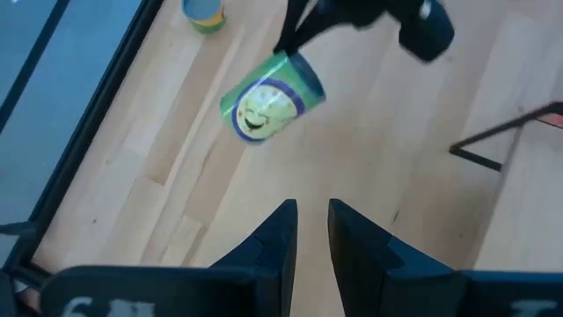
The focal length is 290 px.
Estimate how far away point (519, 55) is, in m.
0.413
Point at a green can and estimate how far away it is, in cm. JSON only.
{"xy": [280, 92], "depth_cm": 25.0}
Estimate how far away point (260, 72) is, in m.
0.255
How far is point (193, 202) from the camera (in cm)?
42.8
